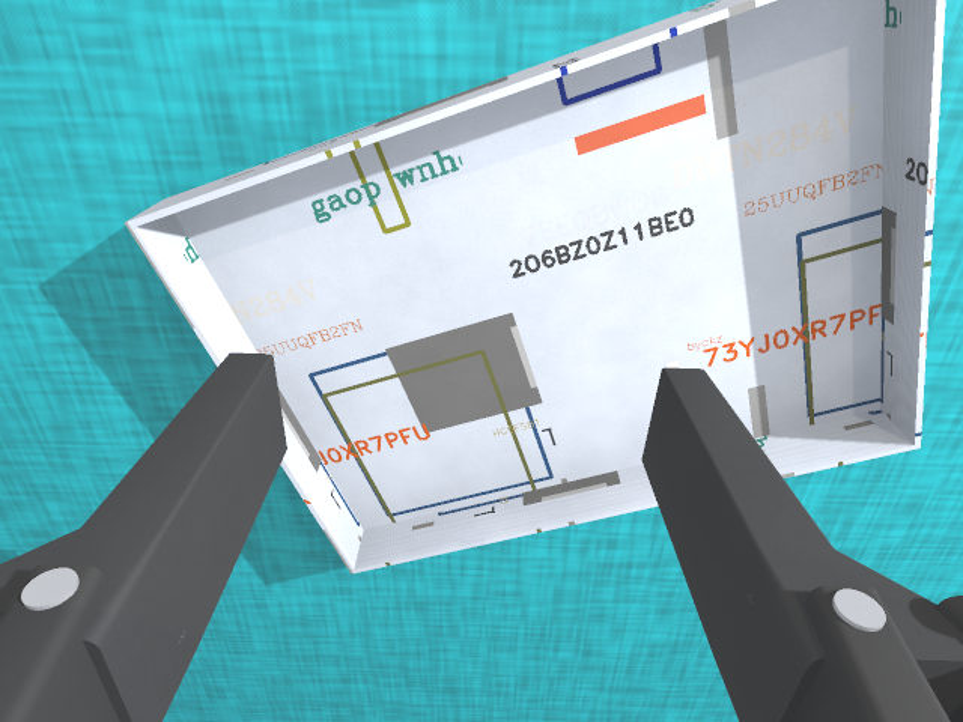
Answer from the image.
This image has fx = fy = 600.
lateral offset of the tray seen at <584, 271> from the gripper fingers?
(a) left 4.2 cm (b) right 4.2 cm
b
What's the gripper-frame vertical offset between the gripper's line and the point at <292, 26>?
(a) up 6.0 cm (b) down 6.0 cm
a
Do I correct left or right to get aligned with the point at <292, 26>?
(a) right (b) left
b
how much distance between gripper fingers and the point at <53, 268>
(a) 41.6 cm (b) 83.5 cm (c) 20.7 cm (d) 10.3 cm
c
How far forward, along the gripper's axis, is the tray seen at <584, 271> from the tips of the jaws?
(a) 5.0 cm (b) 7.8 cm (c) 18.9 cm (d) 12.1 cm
d
